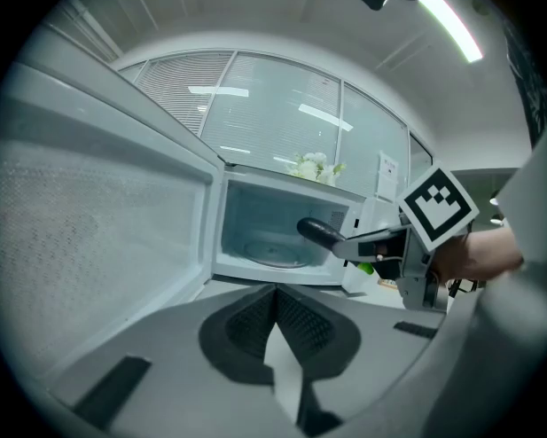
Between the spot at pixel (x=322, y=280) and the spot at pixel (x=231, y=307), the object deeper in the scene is the spot at pixel (x=322, y=280).
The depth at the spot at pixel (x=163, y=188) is 11.4 cm.
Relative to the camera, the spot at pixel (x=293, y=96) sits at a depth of 88.3 cm.
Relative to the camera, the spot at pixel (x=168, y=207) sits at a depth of 12.7 cm.
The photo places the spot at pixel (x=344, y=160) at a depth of 101.0 cm.
